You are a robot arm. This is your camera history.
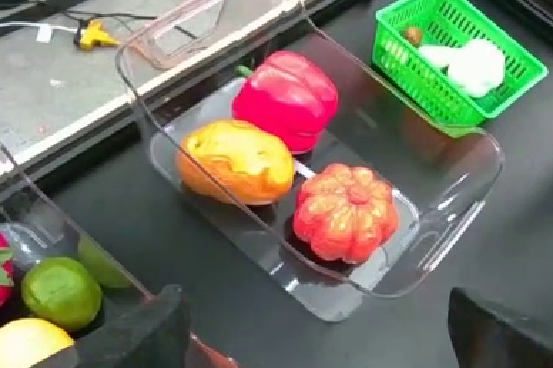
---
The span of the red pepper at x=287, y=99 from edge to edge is 7.3 centimetres.
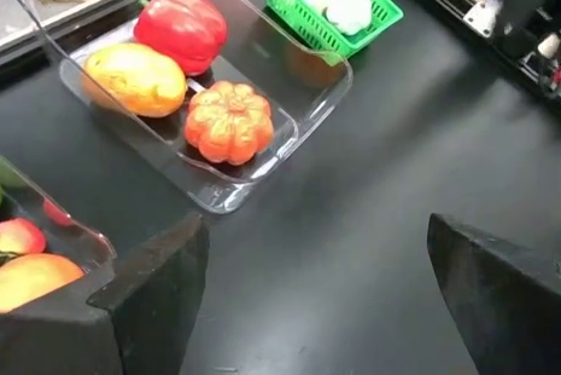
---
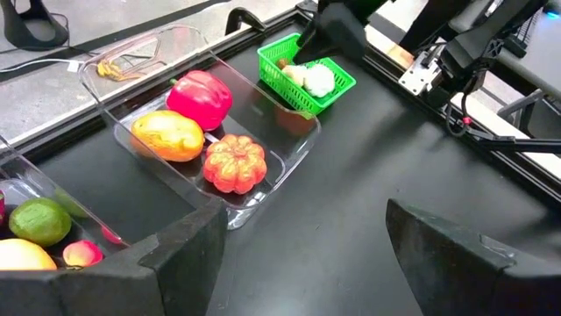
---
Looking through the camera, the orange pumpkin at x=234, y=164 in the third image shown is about 35.0 centimetres away.
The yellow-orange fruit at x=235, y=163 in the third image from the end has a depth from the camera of 34.5 centimetres.
